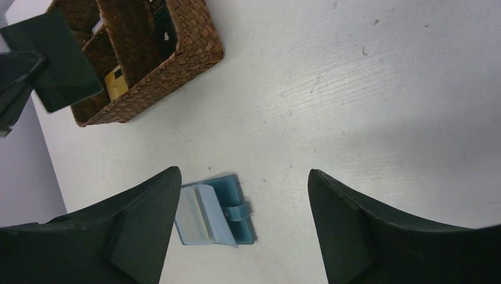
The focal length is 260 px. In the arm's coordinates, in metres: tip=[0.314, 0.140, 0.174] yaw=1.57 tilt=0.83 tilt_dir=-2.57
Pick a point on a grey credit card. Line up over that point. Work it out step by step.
Grey credit card: at (67, 83)
Spot straight below the gripper: (321, 130)
Offset right in the image ≈ -0.201 m
Offset up in the image ≈ 0.053 m
Image right, in the arm's axes = (cos(yaw), sin(yaw)) = (cos(1.57), sin(1.57)) = (0.001, 1.000)
Image up, in the arm's axes = (-sin(yaw), cos(yaw)) = (-1.000, 0.001)
Move = offset right * image right + offset up * image up = -0.201 * (0.001, 1.000) + 0.053 * (-1.000, 0.001) = (-0.053, -0.201) m
New position = tip + move = (0.314, 0.140) + (-0.053, -0.201) = (0.261, -0.061) m
Distance to move = sqrt((-0.053)^2 + (-0.201)^2) = 0.208 m
Already lined up (within 0.02 m)? 0.208 >= 0.02, so no
